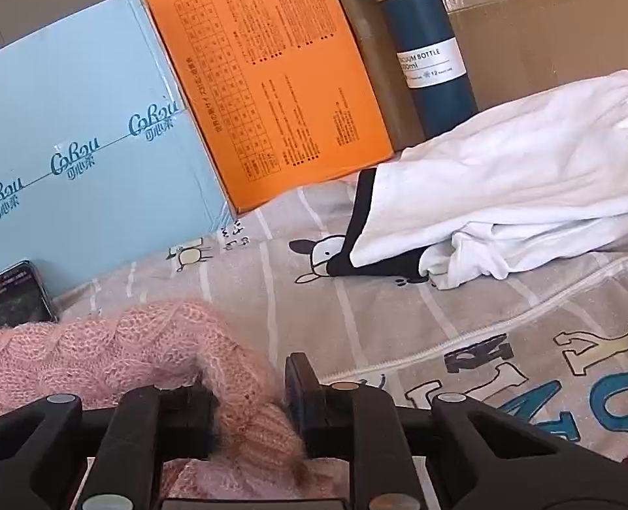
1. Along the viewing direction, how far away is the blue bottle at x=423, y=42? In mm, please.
It's about 448 millimetres away.
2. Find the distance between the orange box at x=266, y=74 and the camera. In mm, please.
520 millimetres, roughly.
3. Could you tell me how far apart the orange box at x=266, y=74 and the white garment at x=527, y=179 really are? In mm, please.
The distance is about 323 millimetres.
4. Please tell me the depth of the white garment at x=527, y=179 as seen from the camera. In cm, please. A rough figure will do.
Looks like 32 centimetres.
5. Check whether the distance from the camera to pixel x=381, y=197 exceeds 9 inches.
yes
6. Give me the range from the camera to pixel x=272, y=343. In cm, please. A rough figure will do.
I'd estimate 28 centimetres.
